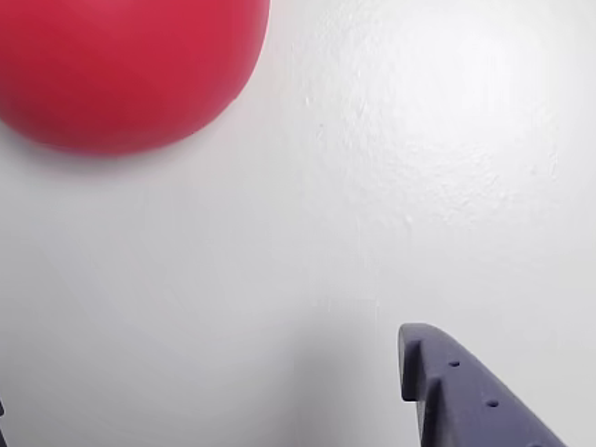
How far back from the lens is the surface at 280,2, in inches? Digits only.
6.5
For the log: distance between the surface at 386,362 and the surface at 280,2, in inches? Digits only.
3.3
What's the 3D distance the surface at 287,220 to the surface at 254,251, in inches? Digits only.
0.4
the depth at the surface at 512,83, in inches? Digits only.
6.5
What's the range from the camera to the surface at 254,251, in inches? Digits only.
6.6
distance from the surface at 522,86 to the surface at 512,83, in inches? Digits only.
0.1
